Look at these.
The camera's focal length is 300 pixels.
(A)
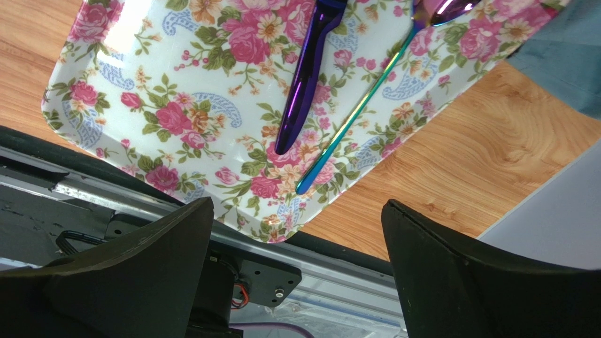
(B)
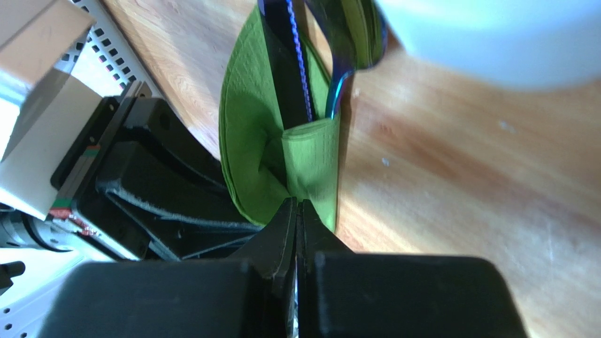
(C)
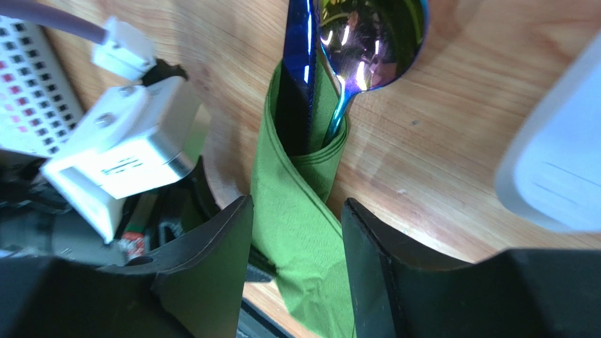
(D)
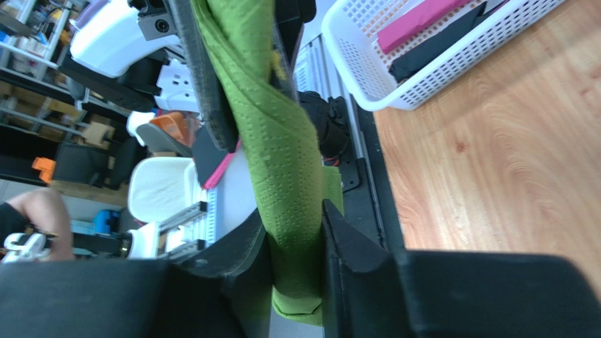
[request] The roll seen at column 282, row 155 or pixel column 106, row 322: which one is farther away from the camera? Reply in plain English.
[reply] Of the roll seen at column 282, row 155 and pixel column 106, row 322, the camera is farther from the roll seen at column 282, row 155.
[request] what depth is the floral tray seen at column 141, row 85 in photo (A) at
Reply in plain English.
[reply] The estimated depth of the floral tray seen at column 141, row 85 in photo (A) from the camera is 20.8 cm.
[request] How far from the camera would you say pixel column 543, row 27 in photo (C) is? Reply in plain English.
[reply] Looking through the camera, pixel column 543, row 27 in photo (C) is about 8.7 cm away.
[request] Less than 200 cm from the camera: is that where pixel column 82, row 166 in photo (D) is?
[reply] No
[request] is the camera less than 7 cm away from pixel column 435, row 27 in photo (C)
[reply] No
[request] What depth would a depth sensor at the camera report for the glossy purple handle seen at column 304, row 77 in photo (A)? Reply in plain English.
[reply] The distance between the lens and the glossy purple handle seen at column 304, row 77 in photo (A) is 20.4 cm.
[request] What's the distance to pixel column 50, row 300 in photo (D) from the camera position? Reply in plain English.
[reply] By my estimate, pixel column 50, row 300 in photo (D) is 3.2 cm from the camera.
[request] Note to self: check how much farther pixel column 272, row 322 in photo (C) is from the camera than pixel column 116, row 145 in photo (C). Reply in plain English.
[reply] The depth of pixel column 272, row 322 in photo (C) exceeds that of pixel column 116, row 145 in photo (C) by 26.1 cm.
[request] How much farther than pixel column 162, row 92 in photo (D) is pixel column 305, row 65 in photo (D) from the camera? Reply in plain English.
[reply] Measured from the camera, pixel column 305, row 65 in photo (D) sits behind pixel column 162, row 92 in photo (D) by 31.4 cm.
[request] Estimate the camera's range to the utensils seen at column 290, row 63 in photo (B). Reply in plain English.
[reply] The image puts the utensils seen at column 290, row 63 in photo (B) at a depth of 10.1 cm.
